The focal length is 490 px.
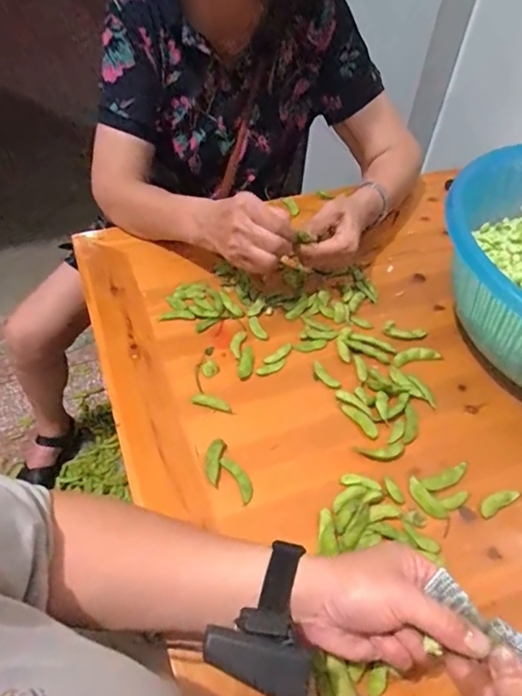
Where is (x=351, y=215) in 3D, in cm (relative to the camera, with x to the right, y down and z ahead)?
(11.4, -16.6, 61.7)

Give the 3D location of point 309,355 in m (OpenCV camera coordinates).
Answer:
(0.059, 0.009, 0.591)

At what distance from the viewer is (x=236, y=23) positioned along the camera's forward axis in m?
0.723

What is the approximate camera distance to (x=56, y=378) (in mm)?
1107

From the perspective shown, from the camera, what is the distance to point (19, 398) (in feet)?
4.888

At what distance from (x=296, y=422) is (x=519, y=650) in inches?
10.93

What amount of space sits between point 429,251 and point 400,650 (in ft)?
1.874

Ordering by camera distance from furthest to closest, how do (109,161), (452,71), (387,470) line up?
(452,71) > (109,161) > (387,470)

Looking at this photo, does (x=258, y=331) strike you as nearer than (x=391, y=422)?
No

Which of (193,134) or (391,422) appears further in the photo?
(193,134)

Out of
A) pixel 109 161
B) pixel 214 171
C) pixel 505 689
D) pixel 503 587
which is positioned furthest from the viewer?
pixel 214 171

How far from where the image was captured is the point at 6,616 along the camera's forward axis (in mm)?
248

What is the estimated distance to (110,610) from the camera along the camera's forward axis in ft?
1.119

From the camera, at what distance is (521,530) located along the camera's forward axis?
46.0 centimetres

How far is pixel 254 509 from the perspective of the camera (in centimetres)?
46.6

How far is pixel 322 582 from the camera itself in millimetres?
340

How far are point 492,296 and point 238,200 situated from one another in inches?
11.89

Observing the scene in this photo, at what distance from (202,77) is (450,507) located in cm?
69.0

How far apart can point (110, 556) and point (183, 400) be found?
219 millimetres

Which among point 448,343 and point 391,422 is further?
point 448,343

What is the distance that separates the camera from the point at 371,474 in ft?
1.612

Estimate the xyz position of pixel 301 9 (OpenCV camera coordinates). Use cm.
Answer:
(6.1, -50.4, 73.2)

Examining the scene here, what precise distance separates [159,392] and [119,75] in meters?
0.507
